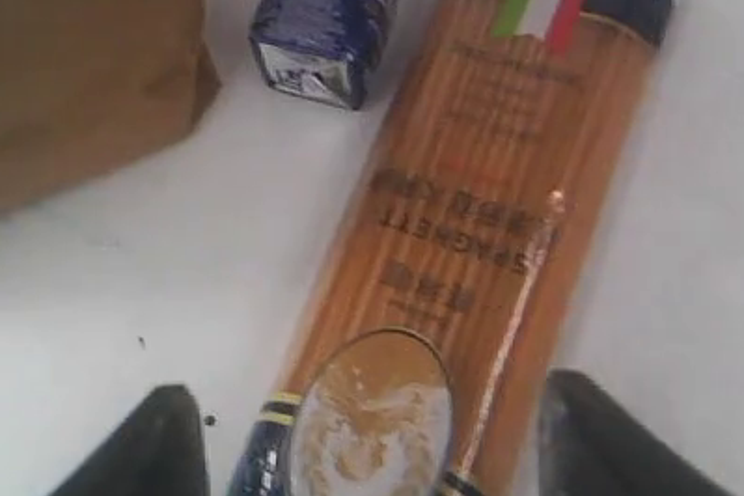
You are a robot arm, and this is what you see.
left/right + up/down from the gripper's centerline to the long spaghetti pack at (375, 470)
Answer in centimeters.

Move the gripper 0.8 centimeters to the right and 11.0 centimeters down.

